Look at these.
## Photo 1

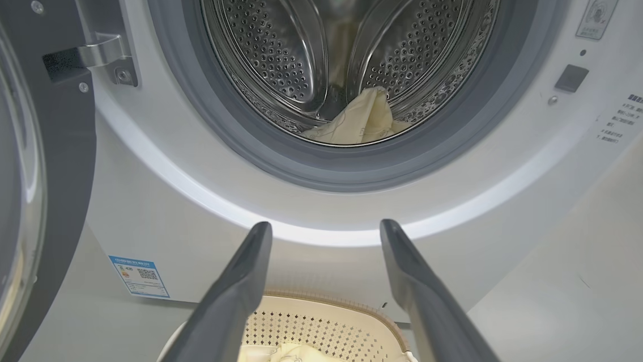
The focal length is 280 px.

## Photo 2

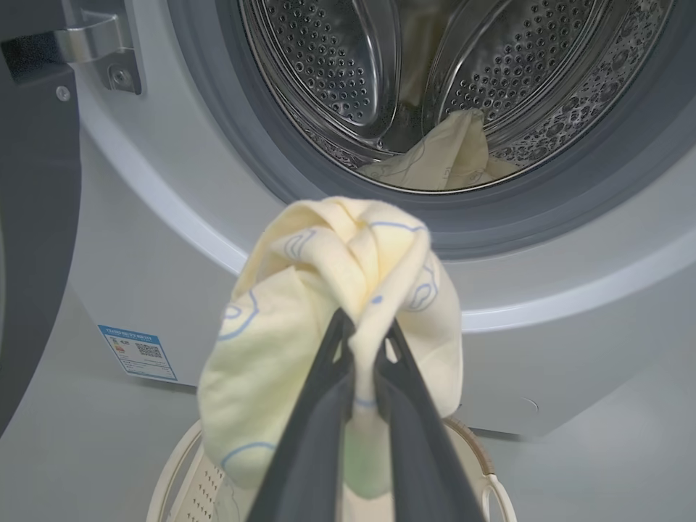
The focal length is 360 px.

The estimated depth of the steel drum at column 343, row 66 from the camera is 0.52m.
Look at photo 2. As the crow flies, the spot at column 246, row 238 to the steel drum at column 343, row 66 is 0.36m.
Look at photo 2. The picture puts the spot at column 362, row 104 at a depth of 0.56m.
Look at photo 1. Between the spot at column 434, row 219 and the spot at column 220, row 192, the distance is 0.27m.
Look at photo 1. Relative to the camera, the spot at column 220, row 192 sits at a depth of 0.33m.
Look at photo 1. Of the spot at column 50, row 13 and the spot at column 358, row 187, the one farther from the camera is the spot at column 358, row 187.
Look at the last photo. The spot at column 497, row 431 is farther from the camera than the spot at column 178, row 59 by 0.29m.
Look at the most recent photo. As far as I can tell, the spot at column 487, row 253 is 0.31m from the camera.
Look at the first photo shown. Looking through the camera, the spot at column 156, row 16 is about 0.22m away.
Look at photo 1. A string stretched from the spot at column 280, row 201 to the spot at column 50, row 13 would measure 0.26m.
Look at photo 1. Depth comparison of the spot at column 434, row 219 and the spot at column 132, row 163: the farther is the spot at column 434, row 219.
